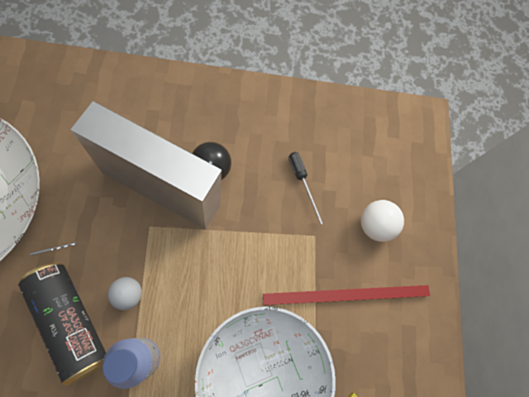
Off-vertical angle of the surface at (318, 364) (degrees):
35
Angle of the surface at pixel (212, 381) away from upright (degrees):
43
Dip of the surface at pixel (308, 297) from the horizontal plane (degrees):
0
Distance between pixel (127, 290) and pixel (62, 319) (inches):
2.9
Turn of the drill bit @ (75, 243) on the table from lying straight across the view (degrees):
16
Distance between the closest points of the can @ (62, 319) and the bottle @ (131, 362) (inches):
0.3
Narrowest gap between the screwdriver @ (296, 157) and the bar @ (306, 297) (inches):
3.5
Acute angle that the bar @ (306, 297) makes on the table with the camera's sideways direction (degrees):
3
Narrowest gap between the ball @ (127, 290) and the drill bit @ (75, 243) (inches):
3.1
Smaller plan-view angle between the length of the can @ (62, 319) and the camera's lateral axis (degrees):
59
